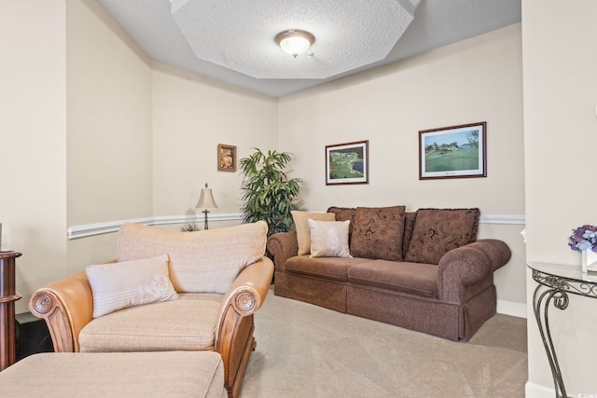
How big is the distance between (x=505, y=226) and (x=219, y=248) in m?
2.58

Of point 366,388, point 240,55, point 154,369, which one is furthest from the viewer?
point 240,55

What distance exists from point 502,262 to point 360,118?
2223 millimetres

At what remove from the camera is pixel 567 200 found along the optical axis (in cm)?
159

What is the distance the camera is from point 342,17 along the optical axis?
246cm

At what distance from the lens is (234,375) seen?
67.7 inches

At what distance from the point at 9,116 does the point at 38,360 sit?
174 cm

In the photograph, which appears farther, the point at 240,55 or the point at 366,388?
the point at 240,55

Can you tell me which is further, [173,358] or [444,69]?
[444,69]

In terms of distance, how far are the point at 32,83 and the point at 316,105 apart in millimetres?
3135

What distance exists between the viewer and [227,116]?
14.5ft

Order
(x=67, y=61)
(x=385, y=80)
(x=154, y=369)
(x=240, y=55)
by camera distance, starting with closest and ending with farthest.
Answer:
(x=154, y=369) → (x=67, y=61) → (x=240, y=55) → (x=385, y=80)

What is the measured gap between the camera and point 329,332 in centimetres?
264

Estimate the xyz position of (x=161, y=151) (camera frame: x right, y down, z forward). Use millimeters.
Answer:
(-1581, -550, 3775)

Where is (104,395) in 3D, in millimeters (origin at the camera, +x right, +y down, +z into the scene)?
(-638, 649, 1076)

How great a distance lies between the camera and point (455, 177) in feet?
10.9

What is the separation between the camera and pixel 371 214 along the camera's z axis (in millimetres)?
3523

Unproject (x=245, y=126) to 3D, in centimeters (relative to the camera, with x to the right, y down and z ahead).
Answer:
(-75, -104, 464)

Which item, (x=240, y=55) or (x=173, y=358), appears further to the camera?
(x=240, y=55)

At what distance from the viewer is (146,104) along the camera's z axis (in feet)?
11.7

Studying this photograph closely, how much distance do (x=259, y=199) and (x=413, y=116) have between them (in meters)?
2.04

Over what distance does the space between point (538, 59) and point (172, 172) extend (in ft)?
11.5

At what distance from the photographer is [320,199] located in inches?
177
